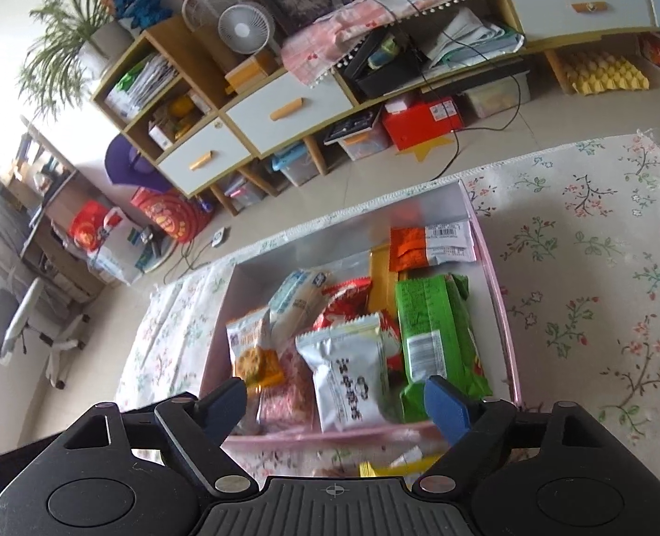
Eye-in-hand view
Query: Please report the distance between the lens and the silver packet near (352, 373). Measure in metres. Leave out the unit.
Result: 0.211
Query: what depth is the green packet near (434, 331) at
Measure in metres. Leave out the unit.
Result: 0.201
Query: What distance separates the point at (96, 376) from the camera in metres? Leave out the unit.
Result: 1.387
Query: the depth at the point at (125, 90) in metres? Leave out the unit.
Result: 0.953
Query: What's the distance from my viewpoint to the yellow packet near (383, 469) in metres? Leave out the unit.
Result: 0.167
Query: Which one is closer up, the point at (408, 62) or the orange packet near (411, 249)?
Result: orange packet near (411, 249)
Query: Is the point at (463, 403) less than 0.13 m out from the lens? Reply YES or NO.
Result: YES
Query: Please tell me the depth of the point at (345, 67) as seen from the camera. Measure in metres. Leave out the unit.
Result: 0.873
